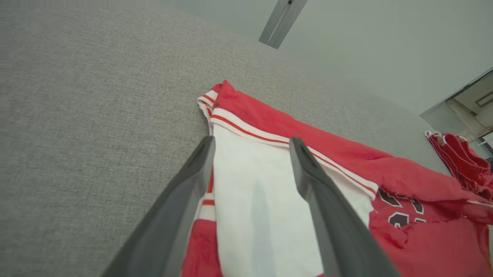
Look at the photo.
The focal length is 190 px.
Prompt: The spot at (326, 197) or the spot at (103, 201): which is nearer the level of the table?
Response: the spot at (103, 201)

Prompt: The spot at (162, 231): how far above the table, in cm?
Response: ~6.8 centimeters

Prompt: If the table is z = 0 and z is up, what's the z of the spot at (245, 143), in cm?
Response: ~1.5 centimeters

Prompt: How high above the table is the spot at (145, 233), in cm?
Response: ~6.9 centimeters

